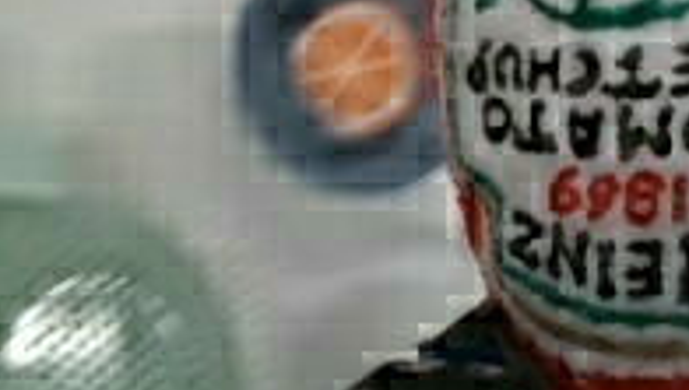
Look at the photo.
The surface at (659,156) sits 12 cm from the camera.
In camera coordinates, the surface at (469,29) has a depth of 13 cm.
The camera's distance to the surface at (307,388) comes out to 45 cm.
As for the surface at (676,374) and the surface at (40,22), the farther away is the surface at (40,22).
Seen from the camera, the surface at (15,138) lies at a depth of 46 cm.
